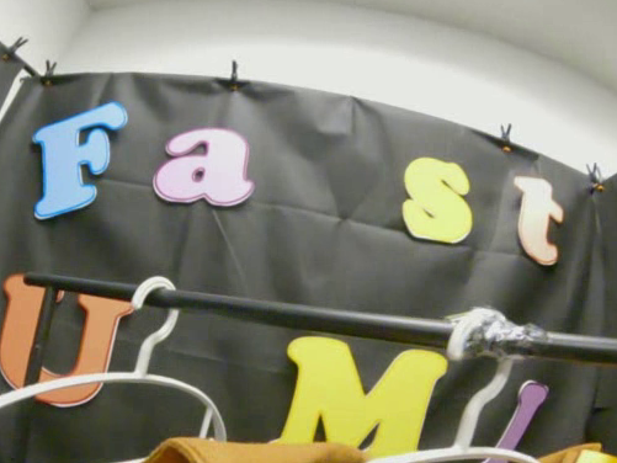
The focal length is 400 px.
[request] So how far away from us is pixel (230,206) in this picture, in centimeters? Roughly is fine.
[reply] That's 82 centimetres.
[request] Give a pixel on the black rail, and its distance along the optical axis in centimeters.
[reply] (325,322), 23 centimetres
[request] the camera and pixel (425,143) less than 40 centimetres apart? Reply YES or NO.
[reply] NO
